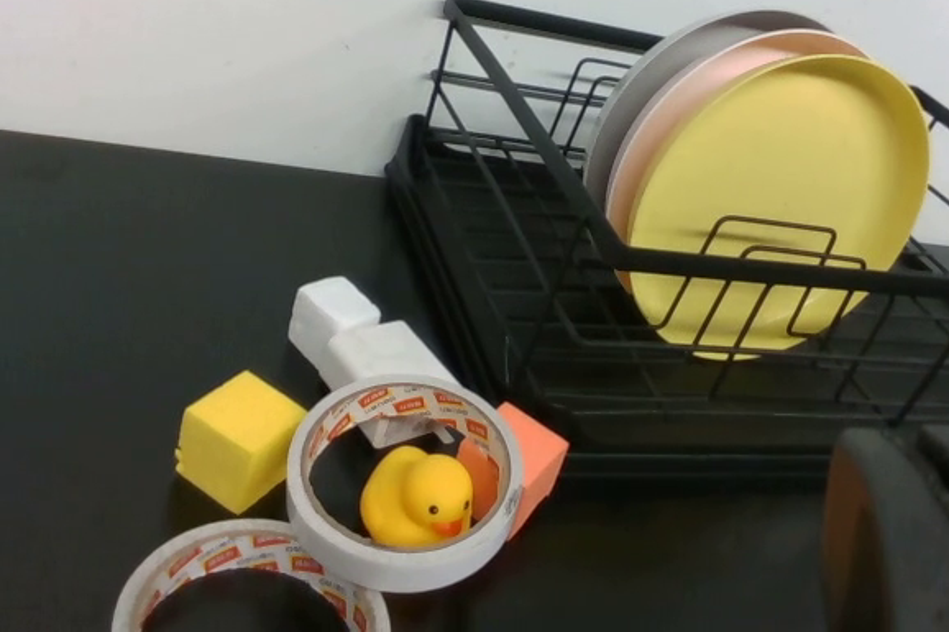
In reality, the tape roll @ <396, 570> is 3.5 inches wide.
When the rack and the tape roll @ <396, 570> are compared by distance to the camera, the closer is the tape roll.
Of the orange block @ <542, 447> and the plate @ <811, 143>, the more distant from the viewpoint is the plate.
